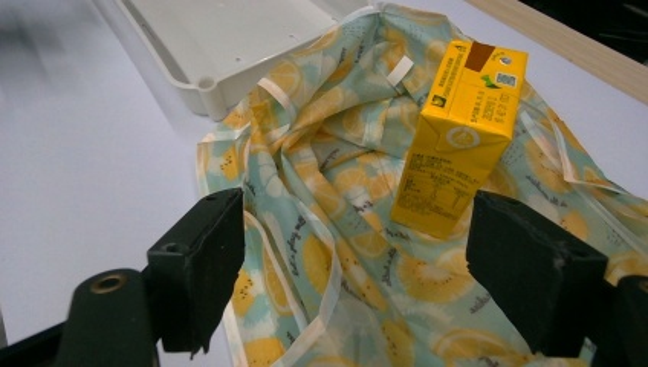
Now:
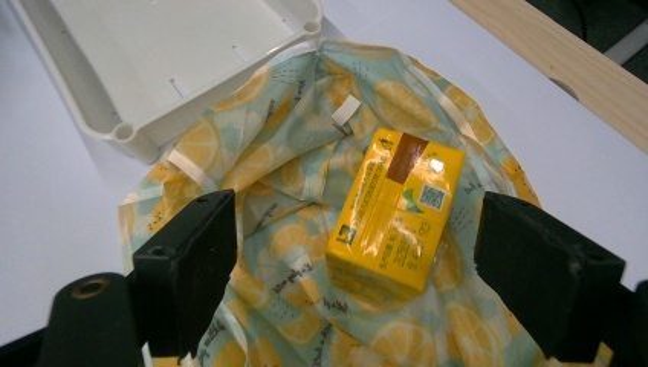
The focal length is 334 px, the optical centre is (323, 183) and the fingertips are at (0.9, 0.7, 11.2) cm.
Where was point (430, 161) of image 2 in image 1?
[499, 57]
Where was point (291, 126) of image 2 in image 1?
[356, 75]
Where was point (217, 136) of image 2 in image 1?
[299, 71]
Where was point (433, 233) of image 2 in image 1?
[512, 101]
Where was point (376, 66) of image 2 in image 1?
[428, 30]
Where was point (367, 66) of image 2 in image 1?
[421, 28]
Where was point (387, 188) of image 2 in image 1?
[467, 74]
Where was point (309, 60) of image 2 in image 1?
[372, 22]
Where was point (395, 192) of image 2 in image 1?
[474, 77]
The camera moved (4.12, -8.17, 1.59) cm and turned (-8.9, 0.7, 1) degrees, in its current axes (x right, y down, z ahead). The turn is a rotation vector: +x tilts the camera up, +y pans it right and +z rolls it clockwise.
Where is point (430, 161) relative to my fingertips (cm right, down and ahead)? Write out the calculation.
Same point in image 1: (499, 57)
Lens distortion: small
Without the rotation = (499, 57) rotated by (8.9, -0.7, -1) degrees = (504, -9)
Parallax in y = -9 - 161 = -170 px
Pixels from centre = -9 - 183 = -192 px
Depth = (focal length × move down - pixels from centre × move ahead) / parallax = (334 × (-8.17) - (-192) × 1.59) / (-170) = (-2728.78 - (-305.28)) / (-170) = -2423.5 / (-170) = 14.3 cm
Right of the camera = (x - centre x) × depth / focal length = (430 - 323) × 14.3 / 334 = 4.6 cm
Down from the camera = (y - centre y) × depth / focal length = (161 - 183) × 14.3 / 334 = -0.9 cm
From the fingertips = (right, down, depth) - fingertips = (4.6, -0.9, 14.3) - (0.9, 0.7, 11.2) = (3.7, -1.6, 3.1) cm
Between the fingers? no
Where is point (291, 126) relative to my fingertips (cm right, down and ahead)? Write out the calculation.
Same point in image 1: (356, 75)
Lens distortion: small
Without the rotation = (356, 75) rotated by (8.9, -0.7, -1) degrees = (351, 14)
Parallax in y = 14 - 126 = -112 px
Pixels from centre = 14 - 183 = -169 px
Depth = (focal length × move down - pixels from centre × move ahead) / parallax = (334 × (-8.17) - (-169) × 1.59) / (-112) = (-2728.78 - (-268.71)) / (-112) = -2460.07 / (-112) = 22.0 cm
Right of the camera = (x - centre x) × depth / focal length = (291 - 323) × 22.0 / 334 = -2.1 cm
Down from the camera = (y - centre y) × depth / focal length = (126 - 183) × 22.0 / 334 = -3.8 cm
From the fingertips = (right, down, depth) - fingertips = (-2.1, -3.8, 22.0) - (0.9, 0.7, 11.2) = (-3.0, -4.5, 10.8) cm
Between the fingers? no
